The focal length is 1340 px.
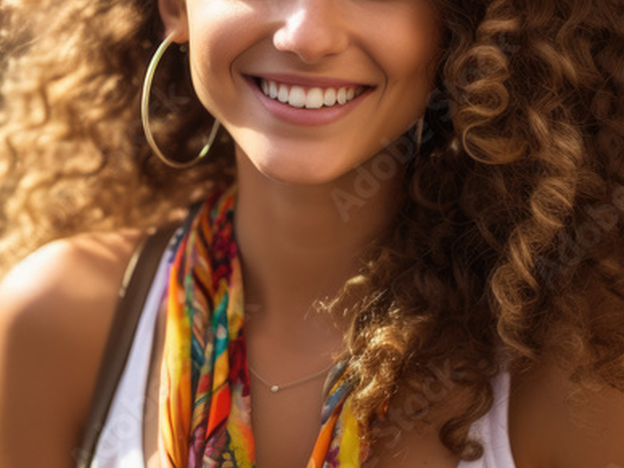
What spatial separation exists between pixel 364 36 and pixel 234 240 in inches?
16.8

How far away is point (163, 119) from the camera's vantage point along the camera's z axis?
2.06 m

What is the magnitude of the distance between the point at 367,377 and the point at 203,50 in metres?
0.47

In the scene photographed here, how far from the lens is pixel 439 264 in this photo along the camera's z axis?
1.81 m

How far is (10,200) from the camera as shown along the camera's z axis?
2.15 m

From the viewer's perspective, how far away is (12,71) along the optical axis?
89.9 inches

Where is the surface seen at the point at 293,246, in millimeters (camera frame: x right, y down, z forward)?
(-26, 18, 1874)

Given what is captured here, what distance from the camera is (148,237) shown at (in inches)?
78.7

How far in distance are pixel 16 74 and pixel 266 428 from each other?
0.92m

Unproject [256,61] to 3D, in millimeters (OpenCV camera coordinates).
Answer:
(-71, -220, 1699)

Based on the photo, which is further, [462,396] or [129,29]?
[129,29]

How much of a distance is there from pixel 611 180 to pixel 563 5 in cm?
24

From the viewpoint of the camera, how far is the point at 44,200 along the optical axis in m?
2.10

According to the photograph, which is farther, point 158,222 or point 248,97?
point 158,222

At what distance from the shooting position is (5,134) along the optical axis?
219cm

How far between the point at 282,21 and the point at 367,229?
1.18 ft

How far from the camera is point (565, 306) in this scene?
1679 mm

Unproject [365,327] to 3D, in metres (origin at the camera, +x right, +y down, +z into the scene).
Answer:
(0.07, 0.12, 1.78)

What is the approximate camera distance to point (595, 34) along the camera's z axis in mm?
1781

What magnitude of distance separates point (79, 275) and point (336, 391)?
1.40ft
